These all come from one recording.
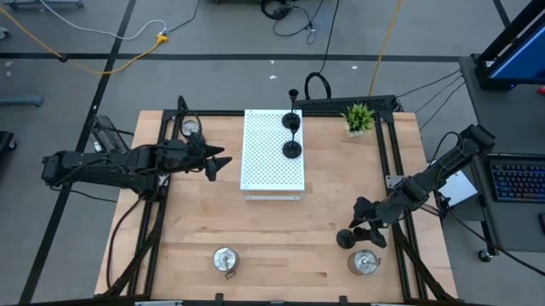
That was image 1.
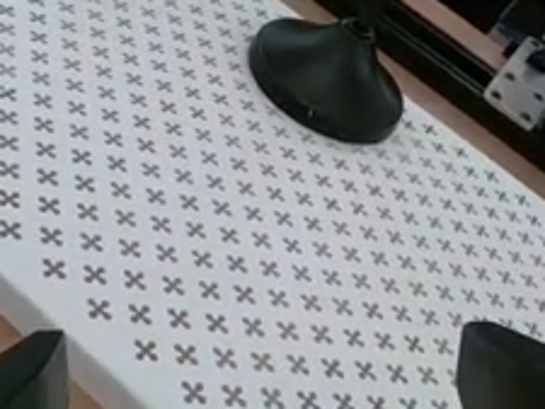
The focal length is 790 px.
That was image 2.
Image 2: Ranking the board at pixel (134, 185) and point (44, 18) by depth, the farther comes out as point (44, 18).
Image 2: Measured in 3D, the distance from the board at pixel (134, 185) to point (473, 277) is 5 inches.
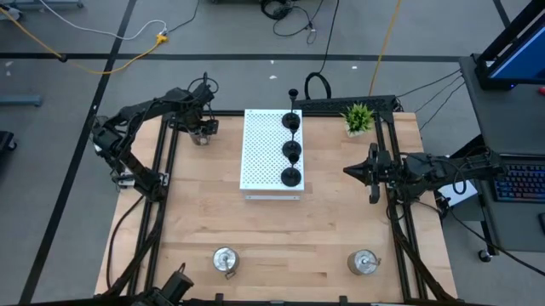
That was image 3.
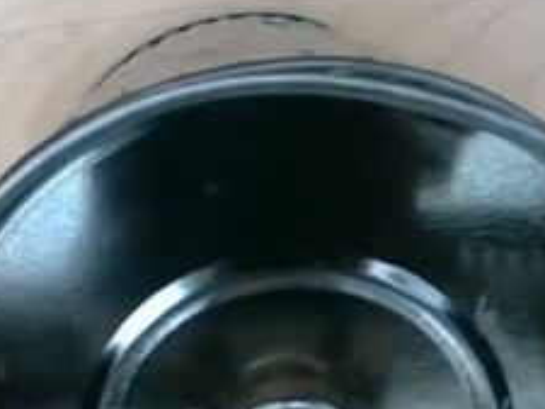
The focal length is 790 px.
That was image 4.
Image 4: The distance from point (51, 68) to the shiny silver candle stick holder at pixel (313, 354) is 4 inches.
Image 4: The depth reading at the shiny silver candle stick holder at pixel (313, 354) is 3 inches.
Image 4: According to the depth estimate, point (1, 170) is 6 inches from the camera.
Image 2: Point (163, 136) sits 10 inches from the camera.
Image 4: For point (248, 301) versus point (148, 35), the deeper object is point (148, 35).
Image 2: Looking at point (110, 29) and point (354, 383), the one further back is point (110, 29).
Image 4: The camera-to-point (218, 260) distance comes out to 3 inches.
